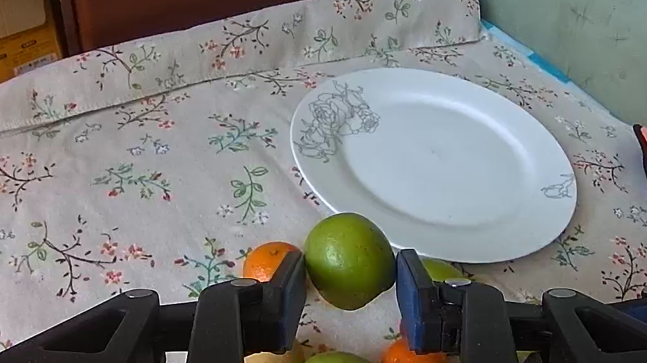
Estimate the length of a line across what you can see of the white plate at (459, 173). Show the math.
Actual span ≈ 20.1 cm
Edge pixels: (293, 117), (573, 211)
Apparent span = √((573 − 293)² + (211 − 117)²) = 295 px
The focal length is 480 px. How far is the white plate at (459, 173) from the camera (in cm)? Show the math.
Depth = focal length × actual span / apparent span = 480 × 20.1 / 295 = 32.7 cm
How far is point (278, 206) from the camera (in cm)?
28.5
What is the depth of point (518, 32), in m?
0.531
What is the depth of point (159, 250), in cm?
24.8
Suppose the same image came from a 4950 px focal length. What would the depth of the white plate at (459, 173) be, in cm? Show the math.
Depth = focal length × actual span / apparent span = 4950 × 20.1 / 295 = 337.3 cm
